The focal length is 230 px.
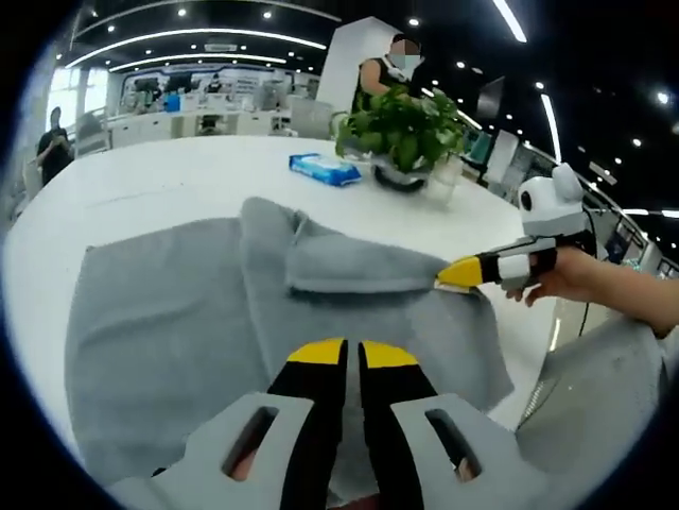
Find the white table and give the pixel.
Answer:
(159,181)

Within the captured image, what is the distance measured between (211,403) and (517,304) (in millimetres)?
415

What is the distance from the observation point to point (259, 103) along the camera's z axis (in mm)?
2588

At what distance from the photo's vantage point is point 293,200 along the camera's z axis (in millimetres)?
408

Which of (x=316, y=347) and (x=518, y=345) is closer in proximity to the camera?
(x=316, y=347)

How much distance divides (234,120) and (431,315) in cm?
278.5

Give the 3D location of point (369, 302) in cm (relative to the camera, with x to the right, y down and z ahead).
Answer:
(1.8, 4.7, 18.9)

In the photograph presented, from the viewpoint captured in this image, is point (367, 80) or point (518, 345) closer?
point (518, 345)

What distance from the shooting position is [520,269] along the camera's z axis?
6.46 inches

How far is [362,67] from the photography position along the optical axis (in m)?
1.133

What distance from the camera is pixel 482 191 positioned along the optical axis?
43.40 inches

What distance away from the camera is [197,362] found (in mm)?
127

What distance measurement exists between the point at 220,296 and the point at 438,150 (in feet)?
1.672

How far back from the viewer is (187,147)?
0.584 metres

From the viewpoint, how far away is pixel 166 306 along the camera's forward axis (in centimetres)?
15.8

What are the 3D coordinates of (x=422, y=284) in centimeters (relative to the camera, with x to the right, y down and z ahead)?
(7.2, 3.7, 21.0)

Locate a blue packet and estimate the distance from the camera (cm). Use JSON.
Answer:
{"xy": [325, 168], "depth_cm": 50.8}

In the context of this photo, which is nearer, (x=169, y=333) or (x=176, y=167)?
(x=169, y=333)

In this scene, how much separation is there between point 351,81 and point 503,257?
3.407m

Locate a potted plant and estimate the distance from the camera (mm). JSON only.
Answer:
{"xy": [401, 133], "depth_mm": 478}
